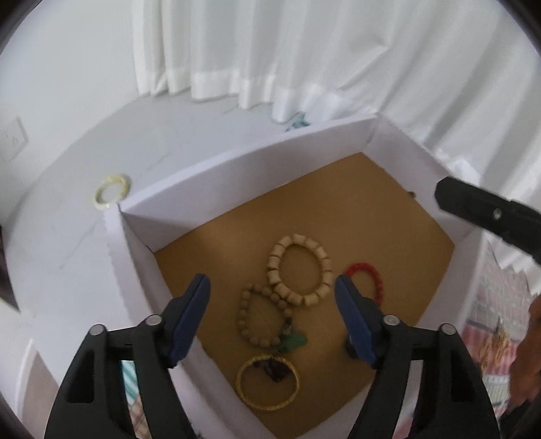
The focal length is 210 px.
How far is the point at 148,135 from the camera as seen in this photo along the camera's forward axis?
41.6cm

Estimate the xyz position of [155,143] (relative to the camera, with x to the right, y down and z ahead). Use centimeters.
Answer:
(-25.0, -16.7, 39.9)

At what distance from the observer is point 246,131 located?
444 mm

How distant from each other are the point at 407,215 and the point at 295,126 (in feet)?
1.02

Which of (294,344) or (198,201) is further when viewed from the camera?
(198,201)

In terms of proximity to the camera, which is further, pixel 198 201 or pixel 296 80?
pixel 296 80

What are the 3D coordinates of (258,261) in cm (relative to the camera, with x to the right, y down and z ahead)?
(-1.5, 5.2, 26.1)

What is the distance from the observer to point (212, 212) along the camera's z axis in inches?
10.78

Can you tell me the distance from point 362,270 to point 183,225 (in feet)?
0.79

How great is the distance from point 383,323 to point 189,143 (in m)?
0.45

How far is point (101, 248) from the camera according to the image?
245mm

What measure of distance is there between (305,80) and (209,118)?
24.5cm

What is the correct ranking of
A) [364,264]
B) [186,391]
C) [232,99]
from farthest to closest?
[232,99] > [364,264] > [186,391]

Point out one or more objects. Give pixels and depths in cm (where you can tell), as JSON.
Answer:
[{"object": "red bead bracelet", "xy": [368, 276]}, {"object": "white-walled box", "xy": [238, 173], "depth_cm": 24.8}, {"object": "white worktop", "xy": [65, 214]}, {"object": "pale yellow ring", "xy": [112, 195]}, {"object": "thin gold bangle", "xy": [268, 382]}]

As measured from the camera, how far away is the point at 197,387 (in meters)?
0.10

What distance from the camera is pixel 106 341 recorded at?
5.5 cm

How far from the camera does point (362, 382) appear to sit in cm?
18.0

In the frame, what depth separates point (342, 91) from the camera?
360 millimetres
